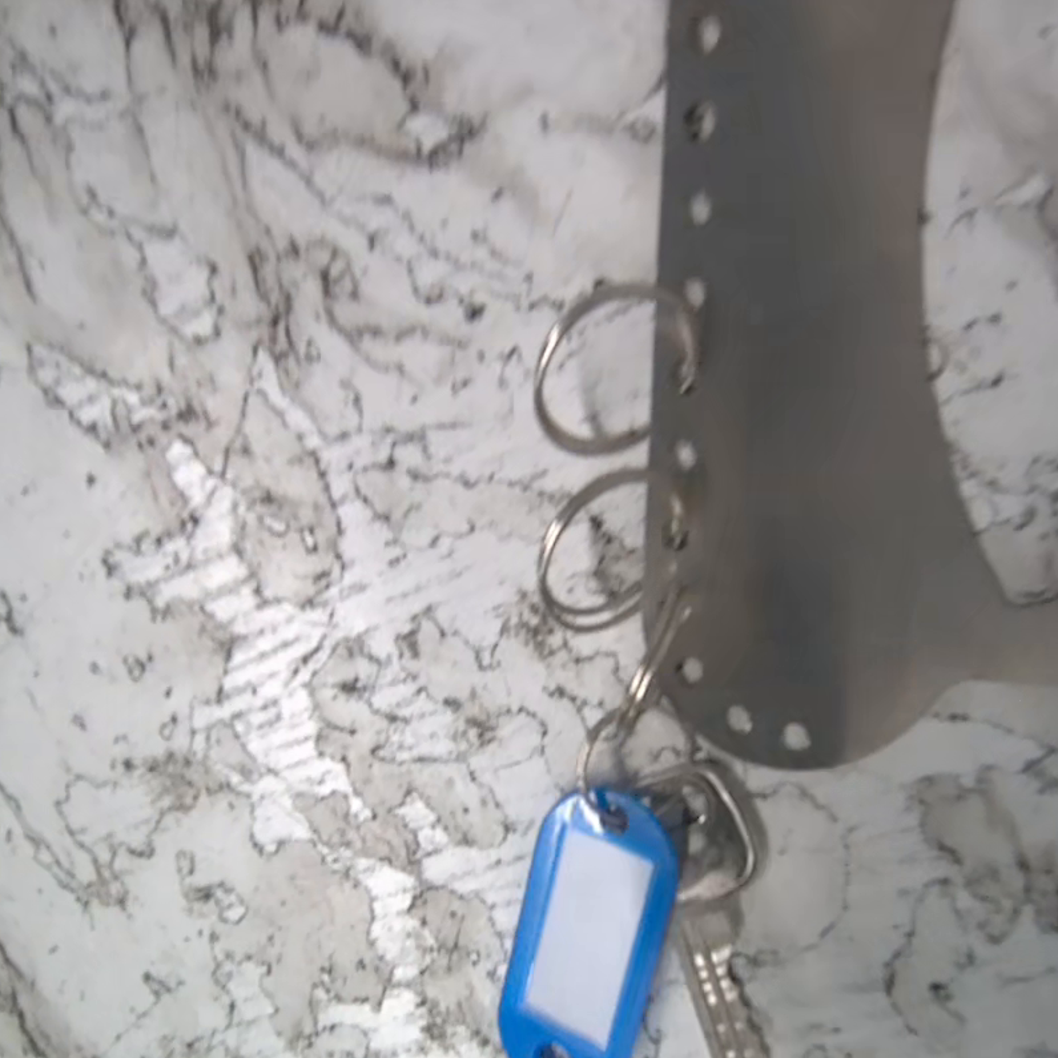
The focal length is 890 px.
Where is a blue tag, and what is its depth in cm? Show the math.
Location: (607, 867)
Endpoints: (517, 930), (656, 963)
Size in the image = sqrt((656 - 517)^2 + (963 - 930)^2) = 143 px
Actual size: about 2.1 cm
Distance = focal length * actual size / size in the image = 890 * 2.1 / 143 = 13.1 cm
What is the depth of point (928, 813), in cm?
12.9
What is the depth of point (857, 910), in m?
0.133
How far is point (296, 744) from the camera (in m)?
0.144
